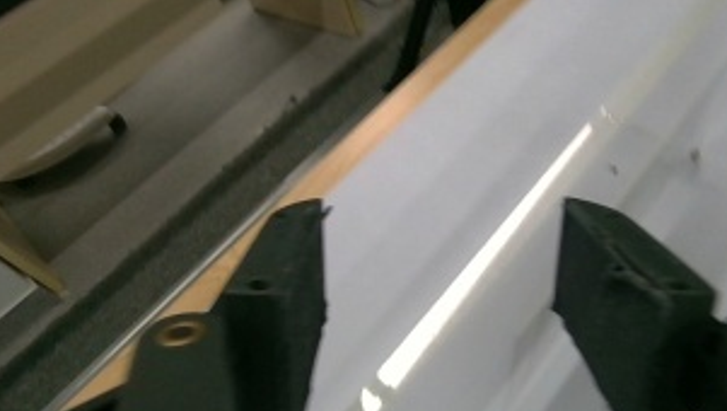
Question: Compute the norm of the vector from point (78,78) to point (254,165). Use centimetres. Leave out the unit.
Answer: 46.4

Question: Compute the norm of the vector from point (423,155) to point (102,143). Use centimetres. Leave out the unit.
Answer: 158.6

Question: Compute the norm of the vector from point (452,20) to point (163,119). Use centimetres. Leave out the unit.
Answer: 98.4

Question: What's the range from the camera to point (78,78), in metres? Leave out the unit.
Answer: 1.224

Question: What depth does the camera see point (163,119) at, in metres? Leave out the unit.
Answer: 1.739

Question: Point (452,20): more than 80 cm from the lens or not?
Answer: yes

